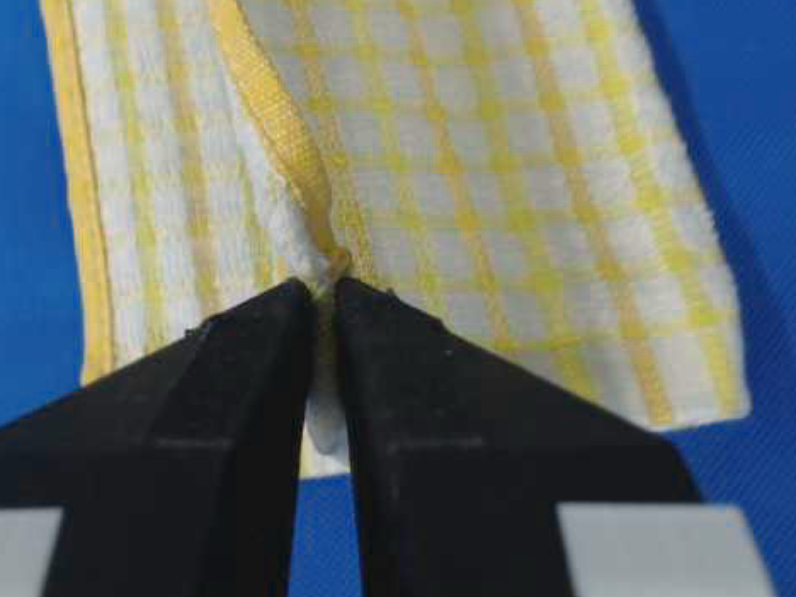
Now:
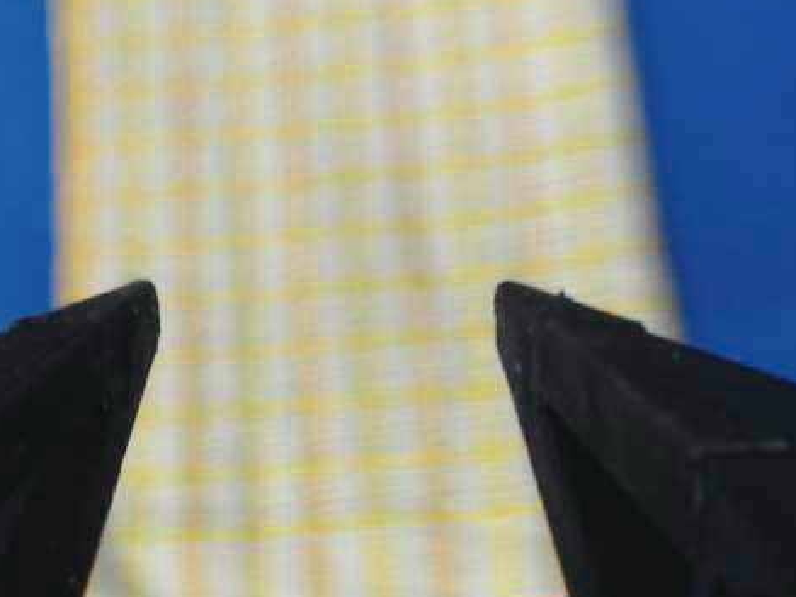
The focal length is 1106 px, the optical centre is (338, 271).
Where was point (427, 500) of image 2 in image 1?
hidden
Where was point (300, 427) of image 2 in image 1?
hidden
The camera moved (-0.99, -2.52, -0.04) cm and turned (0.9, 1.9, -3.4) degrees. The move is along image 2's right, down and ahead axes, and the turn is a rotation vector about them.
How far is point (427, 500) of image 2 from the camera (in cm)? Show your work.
Match in image 1: hidden, so can't triangulate
Depth ≈ 24.1 cm
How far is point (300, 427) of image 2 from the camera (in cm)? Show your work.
Match in image 1: hidden, so can't triangulate
Depth ≈ 25.0 cm
